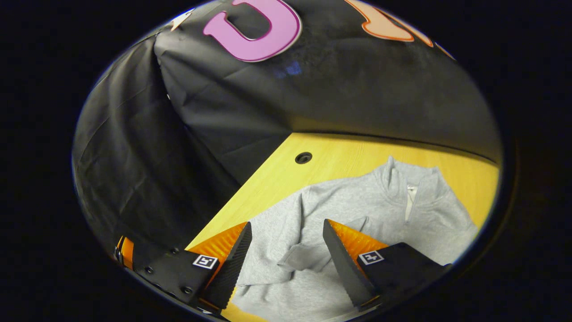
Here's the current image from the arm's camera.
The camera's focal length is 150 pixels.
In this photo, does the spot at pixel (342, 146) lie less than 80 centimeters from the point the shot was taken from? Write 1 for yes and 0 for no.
1
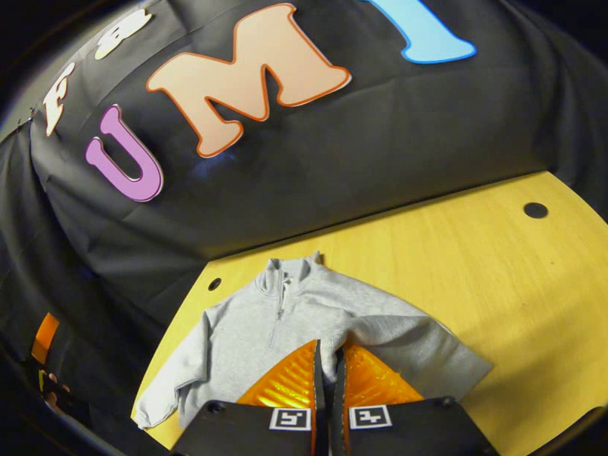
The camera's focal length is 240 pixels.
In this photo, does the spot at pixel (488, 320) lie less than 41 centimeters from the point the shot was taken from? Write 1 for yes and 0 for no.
1
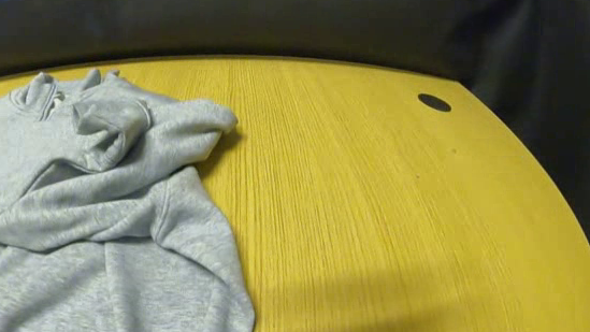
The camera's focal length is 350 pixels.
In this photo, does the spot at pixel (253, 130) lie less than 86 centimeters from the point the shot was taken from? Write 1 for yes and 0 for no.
1
